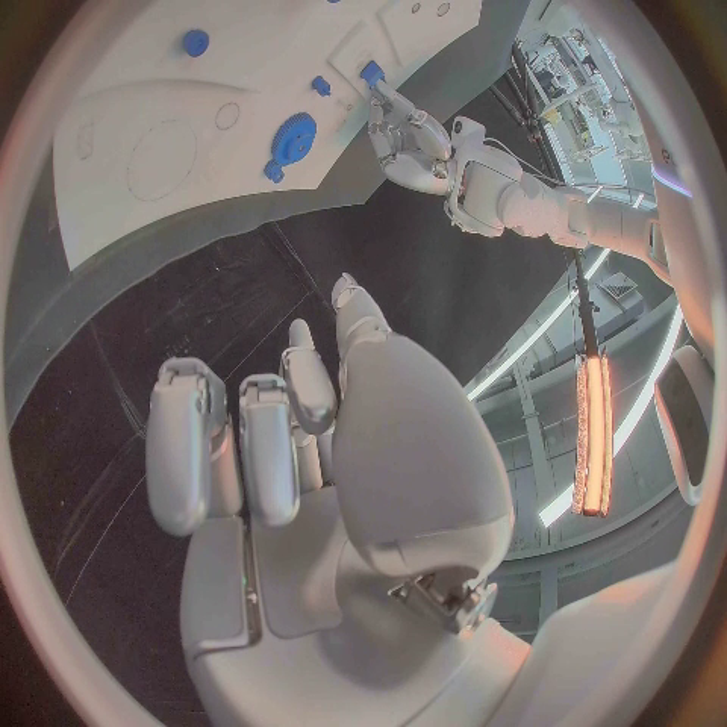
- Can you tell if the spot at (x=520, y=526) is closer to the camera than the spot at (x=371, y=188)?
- No
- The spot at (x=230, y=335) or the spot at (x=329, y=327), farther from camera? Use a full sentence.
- Of the spot at (x=230, y=335) and the spot at (x=329, y=327), the one sitting further away is the spot at (x=329, y=327).
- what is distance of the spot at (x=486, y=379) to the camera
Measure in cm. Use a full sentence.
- The camera sees the spot at (x=486, y=379) at a depth of 216.9 cm.
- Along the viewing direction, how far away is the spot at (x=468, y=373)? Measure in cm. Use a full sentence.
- From where the picture was taken, the spot at (x=468, y=373) is about 126.3 cm away.
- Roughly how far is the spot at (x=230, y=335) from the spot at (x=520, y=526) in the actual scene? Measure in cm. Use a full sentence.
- The spot at (x=520, y=526) lies at a distance from the spot at (x=230, y=335) of about 330.3 cm.
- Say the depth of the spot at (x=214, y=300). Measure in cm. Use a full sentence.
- From the viewpoint of this photo, the spot at (x=214, y=300) is 63.6 cm away.
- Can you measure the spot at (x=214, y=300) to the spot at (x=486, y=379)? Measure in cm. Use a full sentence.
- From the spot at (x=214, y=300) to the spot at (x=486, y=379) it is 262.1 cm.
